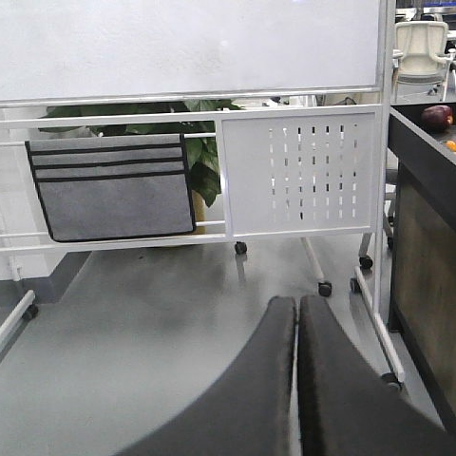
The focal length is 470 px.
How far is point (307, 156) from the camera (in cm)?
133.6
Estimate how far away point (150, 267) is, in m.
2.097
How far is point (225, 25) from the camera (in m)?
1.192
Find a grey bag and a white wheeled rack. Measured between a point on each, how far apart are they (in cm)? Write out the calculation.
Grey bag: pixel (115, 187), depth: about 130.4 cm
White wheeled rack: pixel (303, 168), depth: about 134.8 cm
Offset in the image plane: about 52.3 cm
Depth offset = 134.8 - 130.4 = 4.4 cm
Distance = sqrt(offset in the image plane^2 + depth offset^2) = sqrt(52.3^2 + 4.4^2) = 52.5 cm
